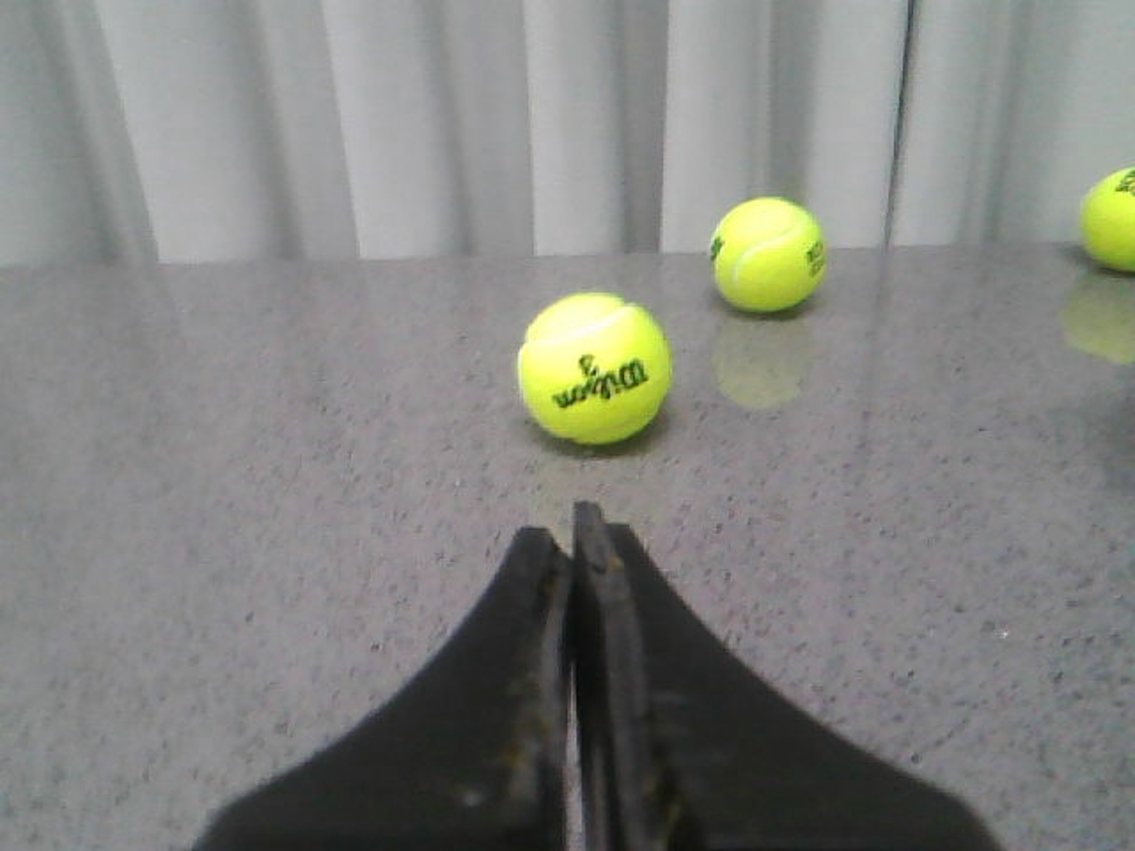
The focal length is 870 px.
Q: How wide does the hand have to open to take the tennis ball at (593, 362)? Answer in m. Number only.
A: 0.069
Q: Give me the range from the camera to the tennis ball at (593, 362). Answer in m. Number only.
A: 0.374
